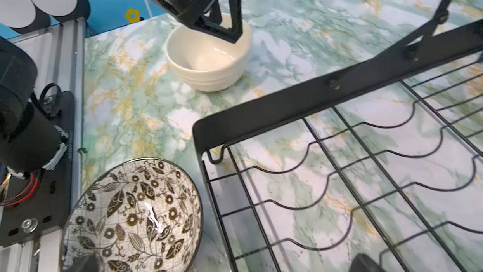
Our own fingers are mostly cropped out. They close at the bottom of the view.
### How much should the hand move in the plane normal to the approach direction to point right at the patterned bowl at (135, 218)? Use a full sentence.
Aligning the claw with the patterned bowl at (135, 218) in the end effector's frame takes 83 millimetres left and 113 millimetres down.

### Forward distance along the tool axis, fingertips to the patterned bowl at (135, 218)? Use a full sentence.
In the pointing direction, the distance still to close between the jaws and the patterned bowl at (135, 218) is 132 millimetres.

